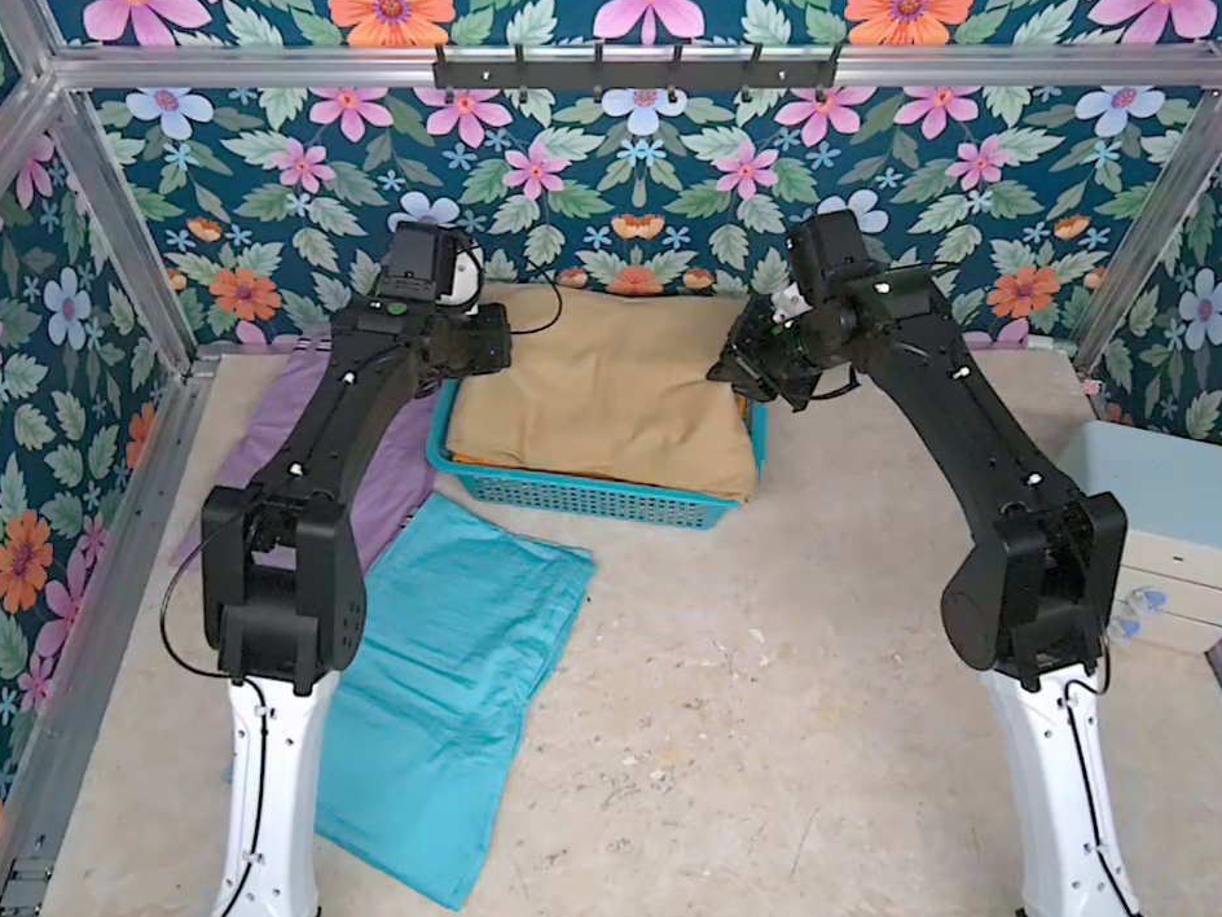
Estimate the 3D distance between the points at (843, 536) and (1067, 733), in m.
0.416
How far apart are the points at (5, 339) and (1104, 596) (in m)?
0.982
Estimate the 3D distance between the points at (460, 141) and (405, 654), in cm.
55.0
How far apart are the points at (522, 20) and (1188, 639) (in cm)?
89.5
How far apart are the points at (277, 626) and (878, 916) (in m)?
0.567
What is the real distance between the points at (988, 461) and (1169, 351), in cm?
62.6
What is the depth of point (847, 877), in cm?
82.8
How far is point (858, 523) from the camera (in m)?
1.067
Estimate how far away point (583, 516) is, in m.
1.051
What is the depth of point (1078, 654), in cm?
64.4
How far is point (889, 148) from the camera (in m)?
1.048
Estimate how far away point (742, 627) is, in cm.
97.4
